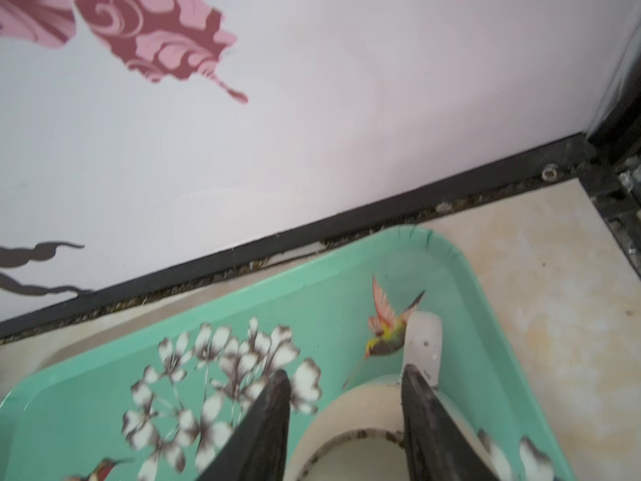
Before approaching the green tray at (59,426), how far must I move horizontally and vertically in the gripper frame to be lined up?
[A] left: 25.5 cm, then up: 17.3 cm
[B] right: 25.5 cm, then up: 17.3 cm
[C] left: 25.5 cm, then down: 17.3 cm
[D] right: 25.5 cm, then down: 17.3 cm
[C]
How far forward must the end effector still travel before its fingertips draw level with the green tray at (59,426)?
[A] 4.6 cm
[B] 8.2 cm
[B]
